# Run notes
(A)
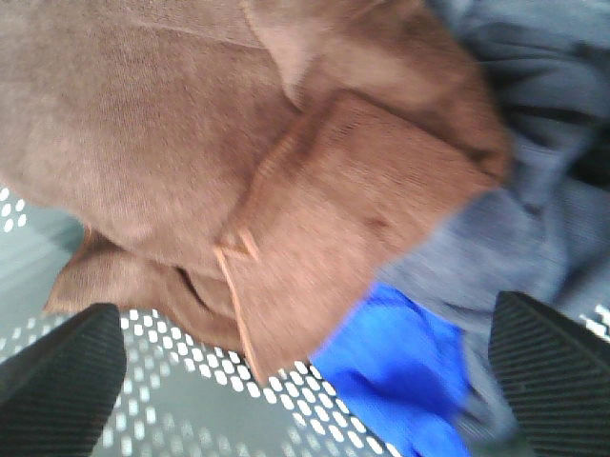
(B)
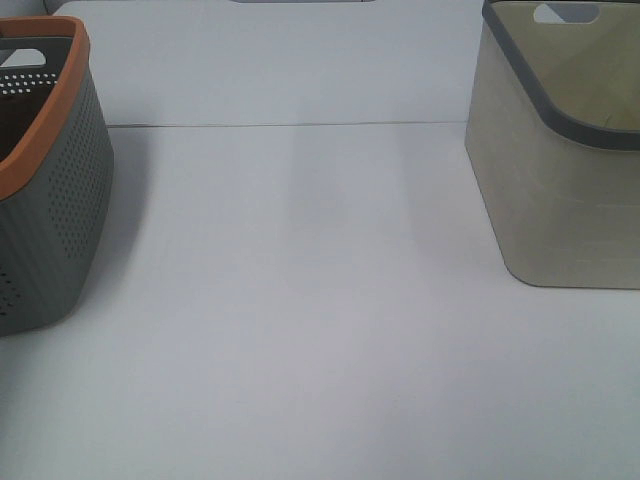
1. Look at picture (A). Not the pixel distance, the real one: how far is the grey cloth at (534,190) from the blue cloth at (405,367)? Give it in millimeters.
114
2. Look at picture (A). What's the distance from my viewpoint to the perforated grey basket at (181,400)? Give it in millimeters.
254
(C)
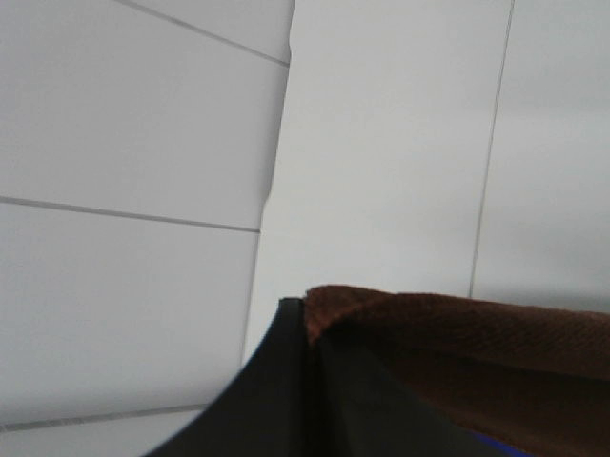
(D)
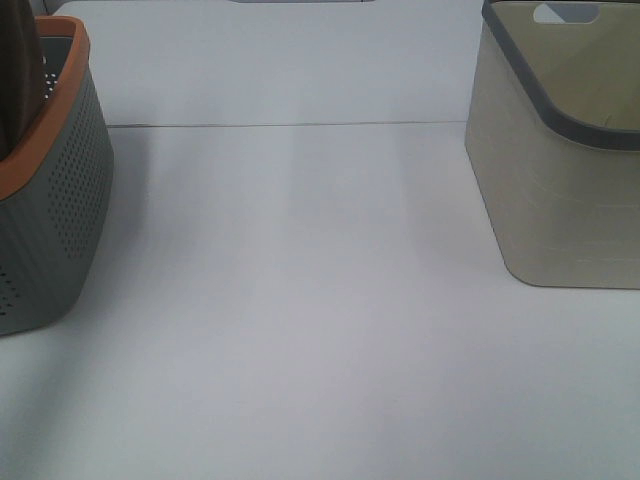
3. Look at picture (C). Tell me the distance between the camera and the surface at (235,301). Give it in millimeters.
1056
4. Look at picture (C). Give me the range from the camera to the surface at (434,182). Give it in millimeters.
710
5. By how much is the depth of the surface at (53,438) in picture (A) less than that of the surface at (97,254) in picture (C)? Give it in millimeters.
802
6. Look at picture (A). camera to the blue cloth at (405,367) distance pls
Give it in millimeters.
254
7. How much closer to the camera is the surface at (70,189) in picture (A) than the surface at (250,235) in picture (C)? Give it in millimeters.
793
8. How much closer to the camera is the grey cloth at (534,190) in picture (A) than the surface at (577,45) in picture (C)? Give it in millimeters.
350
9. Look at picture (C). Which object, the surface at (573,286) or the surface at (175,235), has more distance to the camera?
surface at (175,235)
